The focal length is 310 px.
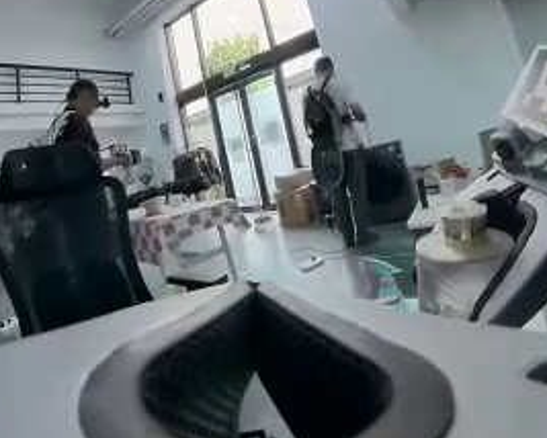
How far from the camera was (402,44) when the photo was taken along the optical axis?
3470 mm

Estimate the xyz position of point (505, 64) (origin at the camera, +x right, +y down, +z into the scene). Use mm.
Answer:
(2861, -1674, 2980)

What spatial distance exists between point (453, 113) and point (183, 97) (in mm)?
4904

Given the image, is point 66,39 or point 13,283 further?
point 66,39

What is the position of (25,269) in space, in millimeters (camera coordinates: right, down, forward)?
(-752, 198, 819)

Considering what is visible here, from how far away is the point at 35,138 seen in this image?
484.5 centimetres

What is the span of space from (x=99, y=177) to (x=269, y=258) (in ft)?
7.531

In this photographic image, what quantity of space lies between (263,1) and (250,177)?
3165 mm

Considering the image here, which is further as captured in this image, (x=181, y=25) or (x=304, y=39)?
(x=181, y=25)

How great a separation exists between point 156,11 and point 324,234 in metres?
5.584

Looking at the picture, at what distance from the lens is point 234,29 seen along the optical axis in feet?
15.909

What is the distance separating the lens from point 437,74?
3406 mm

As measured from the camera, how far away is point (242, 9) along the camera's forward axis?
4.655 metres

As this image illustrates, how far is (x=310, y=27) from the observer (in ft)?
13.766

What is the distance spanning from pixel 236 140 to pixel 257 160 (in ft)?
1.870

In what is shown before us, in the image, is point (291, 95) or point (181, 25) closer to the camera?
point (291, 95)

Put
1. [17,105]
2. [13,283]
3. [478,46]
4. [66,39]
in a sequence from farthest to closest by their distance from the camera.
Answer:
1. [66,39]
2. [17,105]
3. [478,46]
4. [13,283]

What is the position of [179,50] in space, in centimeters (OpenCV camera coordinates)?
(-198.1, -348.1, 561.3)

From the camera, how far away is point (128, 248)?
1.088 meters

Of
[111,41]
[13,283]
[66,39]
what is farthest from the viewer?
[111,41]

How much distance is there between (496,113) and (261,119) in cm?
356.0

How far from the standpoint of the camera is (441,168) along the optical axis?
360.4cm

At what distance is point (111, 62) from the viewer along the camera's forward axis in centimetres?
582.0
